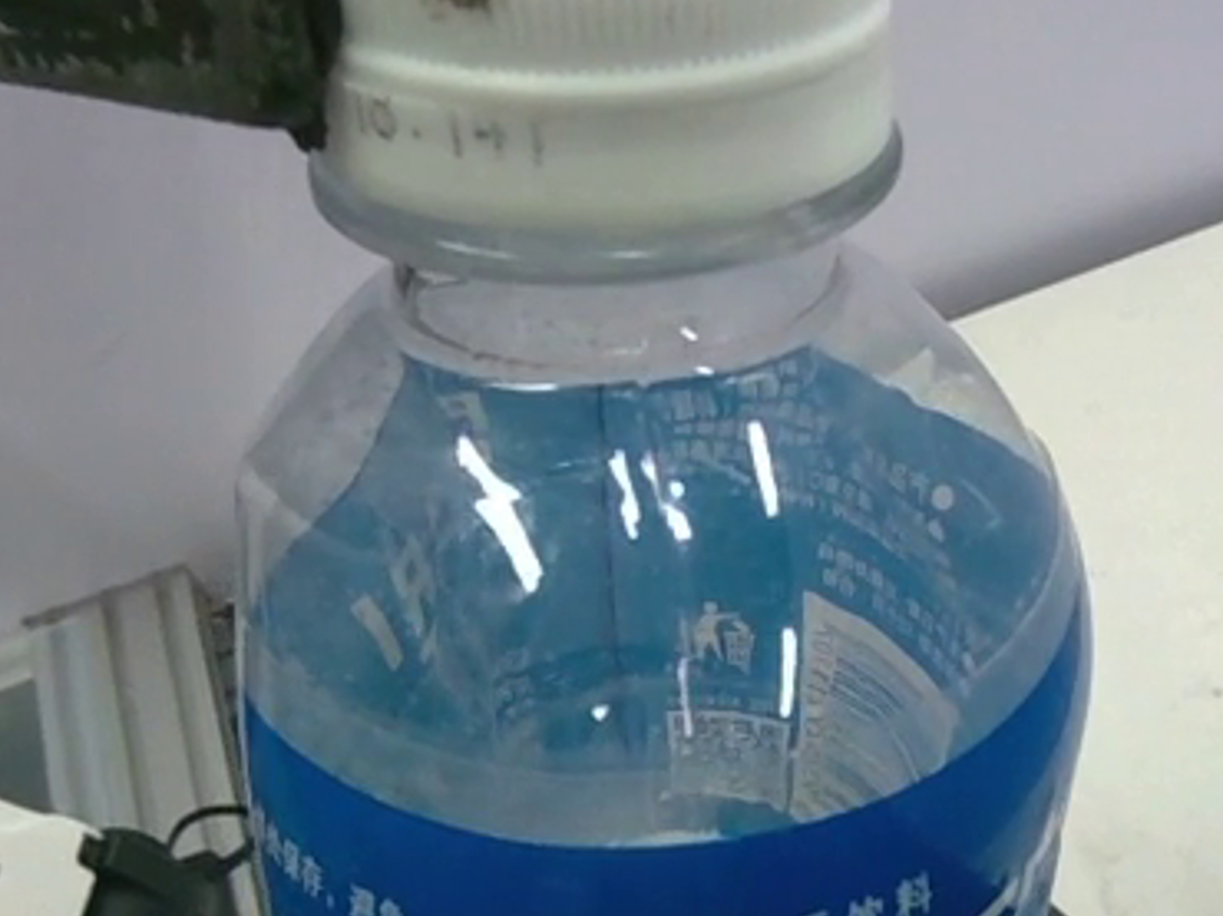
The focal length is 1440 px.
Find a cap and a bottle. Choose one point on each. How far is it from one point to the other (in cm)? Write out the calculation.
Cap: at (616, 74), depth ≈ 6.6 cm
Bottle: at (662, 603), depth ≈ 7.6 cm
Offset in the image plane ≈ 2.4 cm
Depth offset = 7.6 − 6.6 = 1.0 cm
Straight-line distance = √(offset in the image plane² + depth offset²) = √(2.4² + 1.0²) = 2.6 cm
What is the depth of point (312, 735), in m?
0.079
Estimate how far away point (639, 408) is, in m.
0.077
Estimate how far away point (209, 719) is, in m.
0.735
